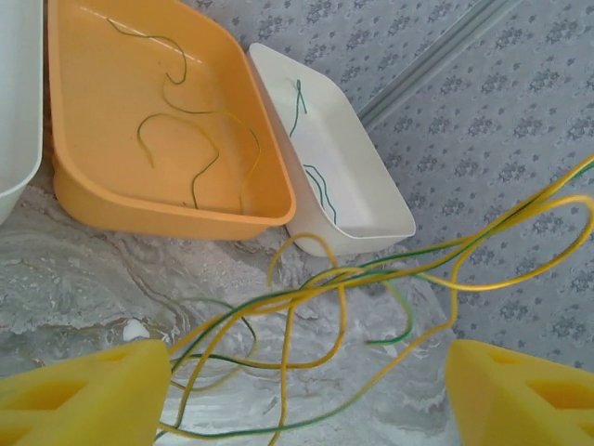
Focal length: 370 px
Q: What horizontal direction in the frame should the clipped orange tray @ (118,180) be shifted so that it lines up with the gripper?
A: right
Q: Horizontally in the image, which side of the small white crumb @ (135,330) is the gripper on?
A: right
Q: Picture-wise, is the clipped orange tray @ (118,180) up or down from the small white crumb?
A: up
